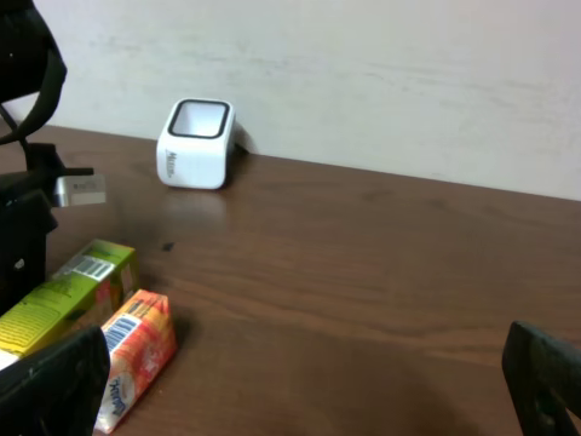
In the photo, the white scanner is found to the left of the gripper.
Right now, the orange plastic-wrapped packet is one hundred eighty-two millimetres from the gripper tips.
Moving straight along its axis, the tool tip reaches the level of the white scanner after four hundred three millimetres.
